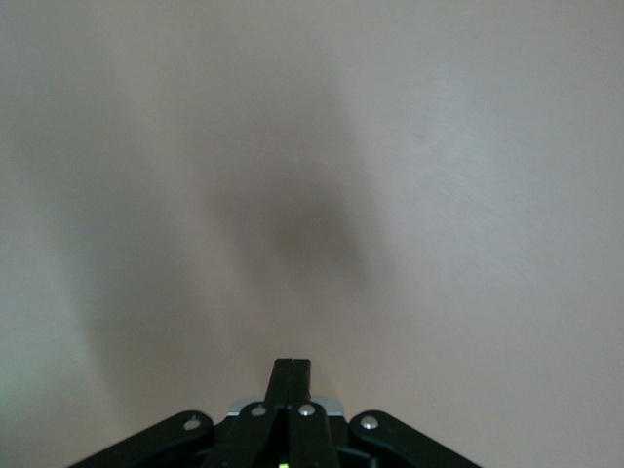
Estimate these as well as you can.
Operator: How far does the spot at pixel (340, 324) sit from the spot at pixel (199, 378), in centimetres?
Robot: 11.4 cm
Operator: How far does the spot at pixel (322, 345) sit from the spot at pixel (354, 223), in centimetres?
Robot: 8.8 cm
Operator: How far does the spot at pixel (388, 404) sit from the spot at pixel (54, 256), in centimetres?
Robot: 26.8 cm
